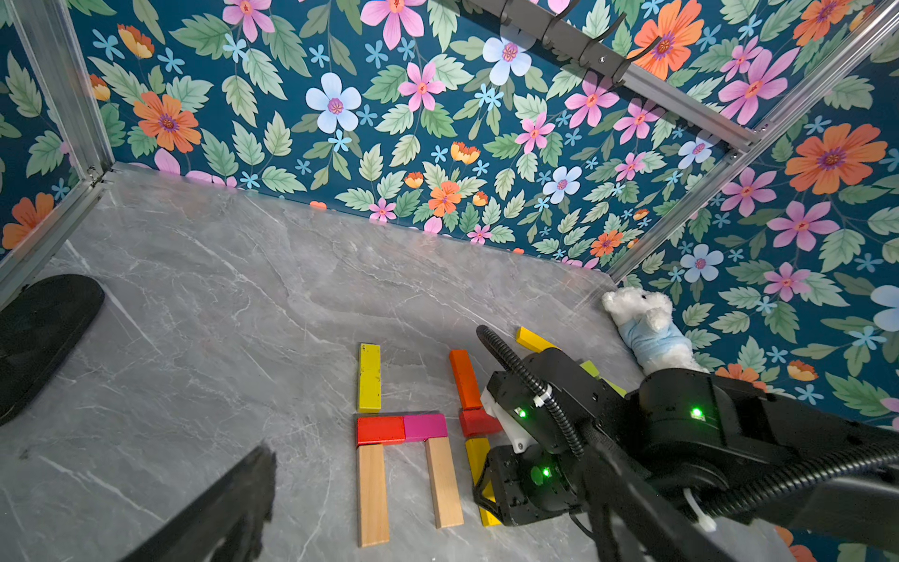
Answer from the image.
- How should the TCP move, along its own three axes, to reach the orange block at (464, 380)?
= Right: 46 millimeters, down: 256 millimeters, forward: 306 millimeters.
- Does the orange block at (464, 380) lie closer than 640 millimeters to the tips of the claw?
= Yes.
